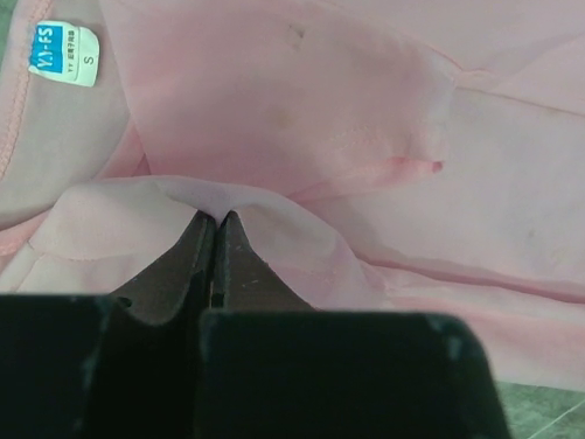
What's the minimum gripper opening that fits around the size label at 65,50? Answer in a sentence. From the image, the width of the size label at 65,50 is estimated at 2.8 centimetres.
